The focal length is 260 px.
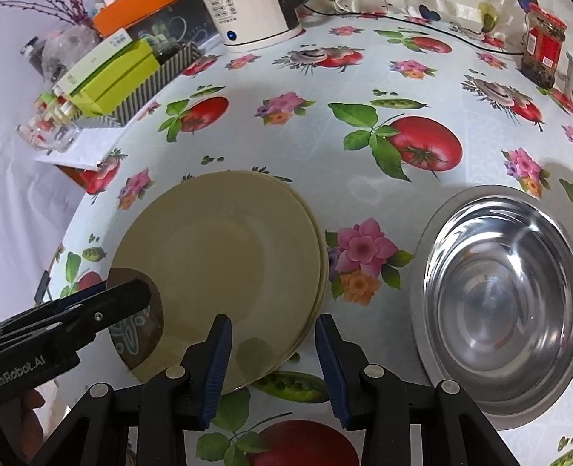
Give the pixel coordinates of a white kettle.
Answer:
(245, 2)

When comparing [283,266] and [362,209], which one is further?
[362,209]

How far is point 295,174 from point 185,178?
0.109m

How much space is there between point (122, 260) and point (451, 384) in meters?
0.199

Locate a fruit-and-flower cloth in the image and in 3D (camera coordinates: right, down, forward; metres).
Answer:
[419, 143], at (0.110, -0.075, 0.189)

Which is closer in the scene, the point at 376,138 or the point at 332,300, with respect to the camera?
the point at 332,300

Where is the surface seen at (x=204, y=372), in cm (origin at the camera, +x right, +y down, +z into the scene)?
(-2.6, 4.5, 7.3)

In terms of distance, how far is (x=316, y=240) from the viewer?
0.432ft

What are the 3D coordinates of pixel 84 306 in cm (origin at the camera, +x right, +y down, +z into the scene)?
(-10.0, 3.4, 9.7)

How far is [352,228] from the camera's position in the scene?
16.9 cm

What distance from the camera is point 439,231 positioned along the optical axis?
115 millimetres

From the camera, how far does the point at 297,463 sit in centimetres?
10.8

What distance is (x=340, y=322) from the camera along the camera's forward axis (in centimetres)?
14.4

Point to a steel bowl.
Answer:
(501, 305)

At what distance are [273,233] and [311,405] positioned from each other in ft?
0.331

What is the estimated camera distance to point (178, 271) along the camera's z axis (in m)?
0.157

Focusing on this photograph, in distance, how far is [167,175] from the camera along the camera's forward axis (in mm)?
246

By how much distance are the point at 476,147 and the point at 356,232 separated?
0.467ft

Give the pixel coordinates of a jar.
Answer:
(543, 45)

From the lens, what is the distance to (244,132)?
244 millimetres

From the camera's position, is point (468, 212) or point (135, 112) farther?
point (135, 112)
